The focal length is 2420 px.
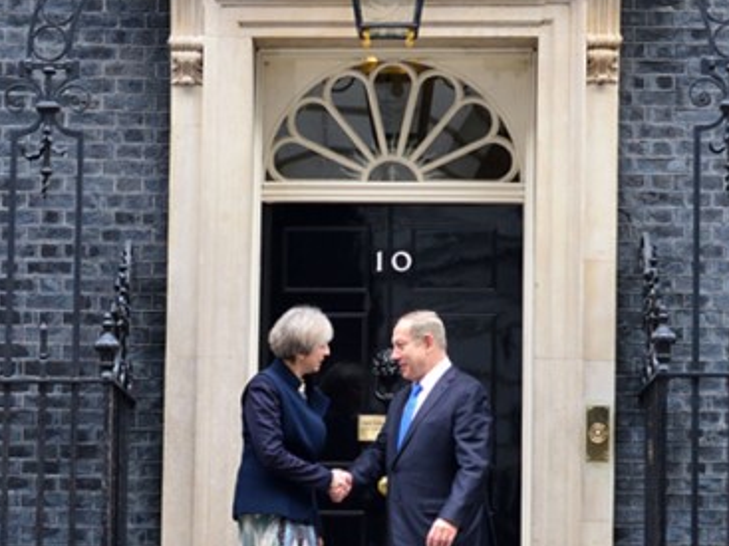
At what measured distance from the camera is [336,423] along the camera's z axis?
35.3ft

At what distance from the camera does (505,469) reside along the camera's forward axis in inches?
422

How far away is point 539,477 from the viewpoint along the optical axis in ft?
34.0

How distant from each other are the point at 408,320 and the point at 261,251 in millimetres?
1279

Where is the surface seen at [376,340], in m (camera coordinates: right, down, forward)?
(0.05, 0.30, 10.78)

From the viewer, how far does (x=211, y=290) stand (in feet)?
34.4

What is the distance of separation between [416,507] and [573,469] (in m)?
1.01

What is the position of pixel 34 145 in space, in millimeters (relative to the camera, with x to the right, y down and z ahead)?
(-1465, -565, 10769)

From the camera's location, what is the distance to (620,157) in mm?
10582

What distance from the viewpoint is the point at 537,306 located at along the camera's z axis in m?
10.4

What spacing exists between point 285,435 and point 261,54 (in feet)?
6.77

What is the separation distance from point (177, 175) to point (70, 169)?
516mm

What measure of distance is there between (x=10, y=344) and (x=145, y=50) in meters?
1.50

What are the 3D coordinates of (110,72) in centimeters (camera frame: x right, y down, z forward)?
(-113, -89, 1076)

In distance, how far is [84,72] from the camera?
35.3ft

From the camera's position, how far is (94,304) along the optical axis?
35.0 ft

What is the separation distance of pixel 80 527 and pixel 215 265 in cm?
129

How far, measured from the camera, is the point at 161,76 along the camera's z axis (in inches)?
423
